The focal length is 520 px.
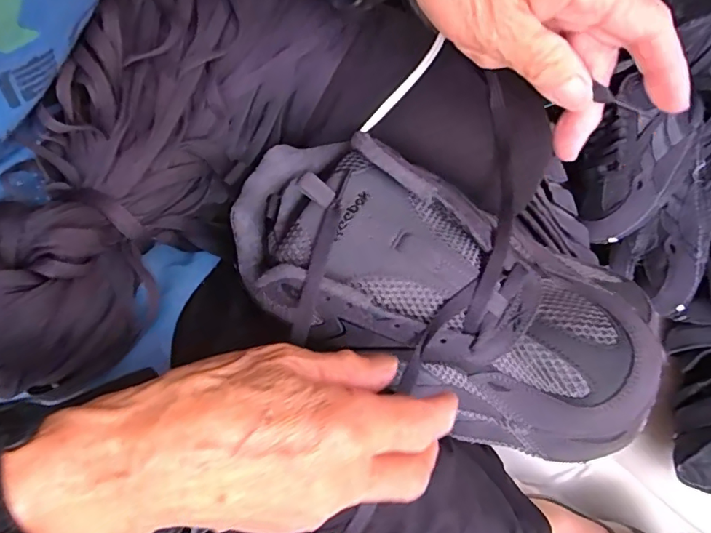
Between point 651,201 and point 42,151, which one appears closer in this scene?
point 42,151

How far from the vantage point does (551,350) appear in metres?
0.256

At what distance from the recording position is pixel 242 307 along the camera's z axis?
0.315m

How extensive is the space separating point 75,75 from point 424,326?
21.5 centimetres

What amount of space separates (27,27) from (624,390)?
316mm

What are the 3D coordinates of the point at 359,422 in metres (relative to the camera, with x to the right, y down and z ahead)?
(0.002, 0.057, 0.189)

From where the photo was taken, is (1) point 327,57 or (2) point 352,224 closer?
(2) point 352,224

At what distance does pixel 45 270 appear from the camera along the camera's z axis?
0.807 ft

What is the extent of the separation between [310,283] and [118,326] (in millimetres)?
104

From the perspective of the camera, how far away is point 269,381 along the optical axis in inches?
7.54

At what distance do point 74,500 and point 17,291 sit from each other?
0.119 m

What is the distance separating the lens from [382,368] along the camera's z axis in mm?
233

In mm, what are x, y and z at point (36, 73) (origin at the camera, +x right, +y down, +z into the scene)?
(-148, -89, 240)

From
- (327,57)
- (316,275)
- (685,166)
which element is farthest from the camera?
(685,166)

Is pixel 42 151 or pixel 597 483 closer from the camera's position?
pixel 42 151

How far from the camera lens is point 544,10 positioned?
0.721 ft

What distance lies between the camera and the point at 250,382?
7.50 inches

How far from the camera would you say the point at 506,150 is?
30.4cm

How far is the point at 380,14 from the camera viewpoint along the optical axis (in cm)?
32.6

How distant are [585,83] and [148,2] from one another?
0.773 feet

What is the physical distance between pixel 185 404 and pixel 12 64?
170mm

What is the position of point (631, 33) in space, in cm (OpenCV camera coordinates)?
(11.4, -9.6, 21.3)

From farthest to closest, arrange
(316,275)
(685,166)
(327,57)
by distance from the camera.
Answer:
(685,166), (327,57), (316,275)
